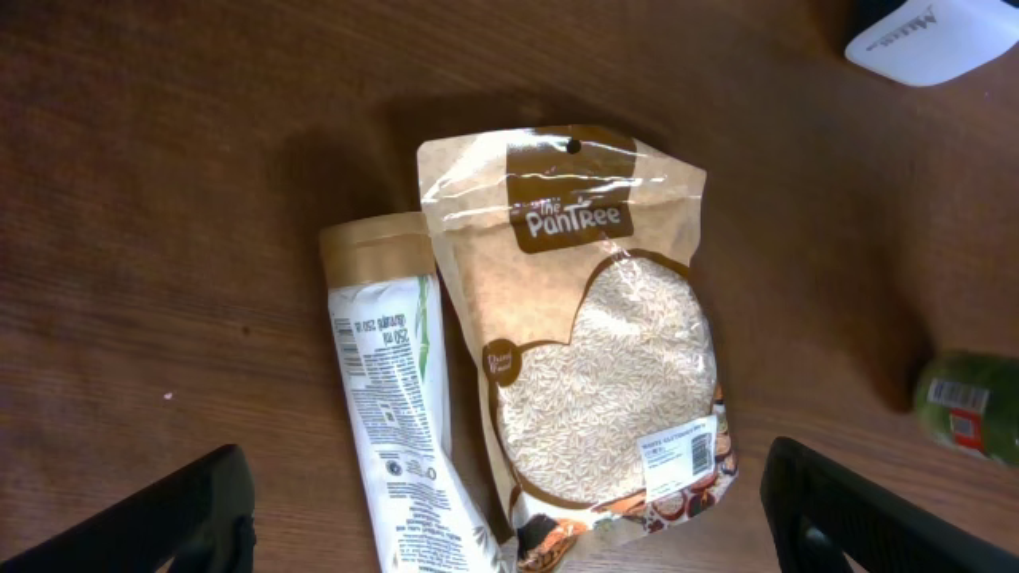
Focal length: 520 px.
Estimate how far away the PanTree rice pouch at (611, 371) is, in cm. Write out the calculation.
Real span ≈ 22.3 cm
Opposite edges: (547, 127), (654, 530)
Apparent span = √((654 - 547)² + (530 - 127)²) = 417 px
Depth = focal length · real span / apparent span = 520 · 22.3 / 417 = 27.8 cm
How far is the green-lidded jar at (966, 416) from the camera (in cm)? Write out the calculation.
Real span ≈ 6.1 cm
Opposite edges: (966, 354), (966, 451)
Apparent span = 451 - 354 = 97 px
Depth = focal length · real span / apparent span = 520 · 6.1 / 97 = 32.7 cm
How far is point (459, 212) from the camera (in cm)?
25.8
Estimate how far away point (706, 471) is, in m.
0.292
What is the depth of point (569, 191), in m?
0.272
